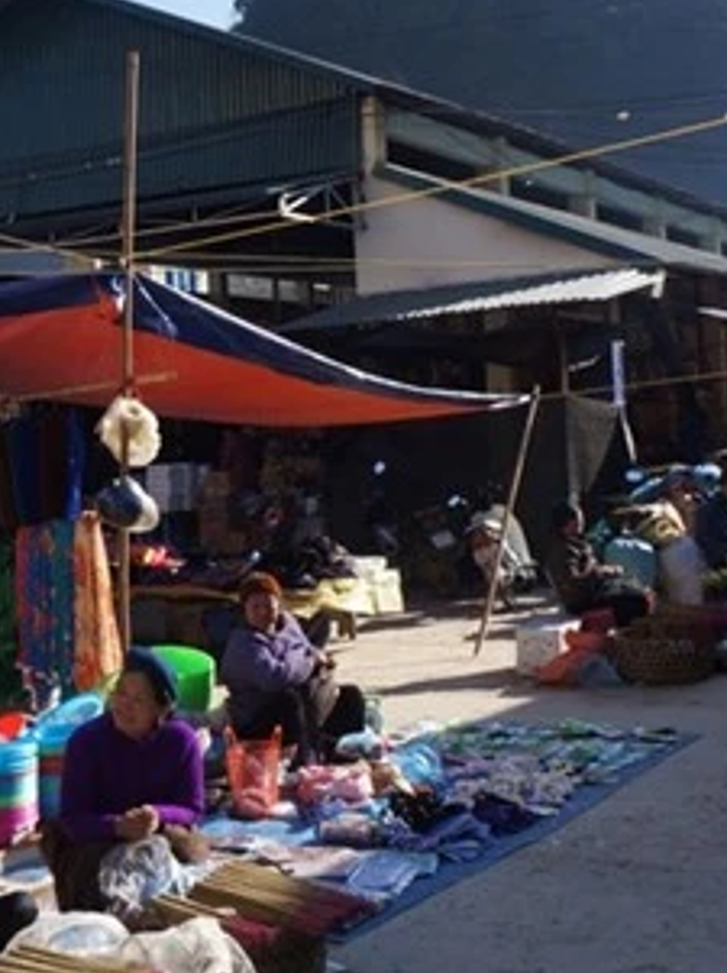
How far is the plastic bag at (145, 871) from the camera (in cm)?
413.7
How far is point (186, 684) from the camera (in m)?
6.793
